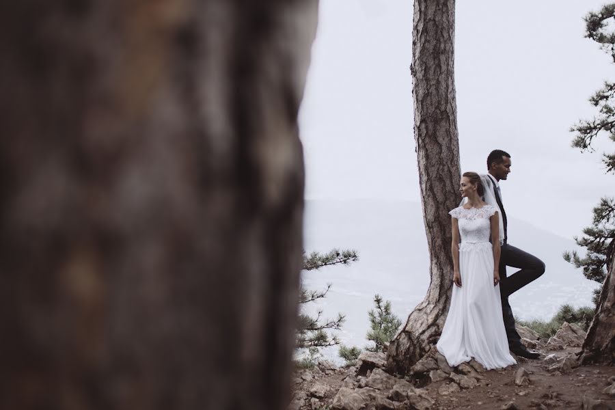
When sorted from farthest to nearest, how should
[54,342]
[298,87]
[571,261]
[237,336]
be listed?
1. [571,261]
2. [298,87]
3. [237,336]
4. [54,342]

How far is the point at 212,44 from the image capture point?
432 mm

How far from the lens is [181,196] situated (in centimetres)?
40

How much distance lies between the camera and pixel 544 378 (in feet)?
14.1

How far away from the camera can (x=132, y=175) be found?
0.39 metres

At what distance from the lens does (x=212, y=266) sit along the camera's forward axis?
1.38ft

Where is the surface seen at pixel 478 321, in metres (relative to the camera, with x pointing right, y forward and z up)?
(1.91, 4.96, -1.30)

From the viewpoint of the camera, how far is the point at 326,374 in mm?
6297

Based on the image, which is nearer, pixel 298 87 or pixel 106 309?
pixel 106 309

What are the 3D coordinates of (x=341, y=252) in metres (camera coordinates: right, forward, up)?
(0.62, 8.16, -0.87)

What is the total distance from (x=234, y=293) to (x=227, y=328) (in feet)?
0.11

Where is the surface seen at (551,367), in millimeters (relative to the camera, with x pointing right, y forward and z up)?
(2458, 4488, -1645)

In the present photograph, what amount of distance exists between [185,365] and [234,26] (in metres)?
0.33

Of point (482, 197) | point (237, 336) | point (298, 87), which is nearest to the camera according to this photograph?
point (237, 336)

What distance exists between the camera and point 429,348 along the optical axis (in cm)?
500

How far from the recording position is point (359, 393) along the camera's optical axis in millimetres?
4230

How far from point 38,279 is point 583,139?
8.71 m

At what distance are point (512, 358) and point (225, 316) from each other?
5.32 meters

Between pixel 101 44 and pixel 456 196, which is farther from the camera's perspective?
pixel 456 196

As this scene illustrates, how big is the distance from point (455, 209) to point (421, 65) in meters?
1.84

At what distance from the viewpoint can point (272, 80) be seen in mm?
489

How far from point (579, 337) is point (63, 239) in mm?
7720

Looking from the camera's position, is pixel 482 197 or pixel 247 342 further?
pixel 482 197
